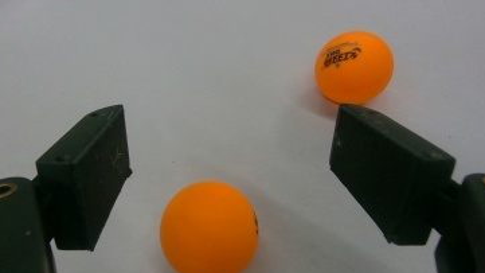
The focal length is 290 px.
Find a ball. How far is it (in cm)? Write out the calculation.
Position in the image: (208, 225)
Edge pixels: (160, 233), (257, 233)
Size in the image = 257 - 160 = 97 px
Actual size: about 3.7 cm
Depth = focal length * actual size / size in the image = 290 * 3.7 / 97 = 11.1 cm
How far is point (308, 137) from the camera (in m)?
0.158
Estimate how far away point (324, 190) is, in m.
0.139
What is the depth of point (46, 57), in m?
0.240
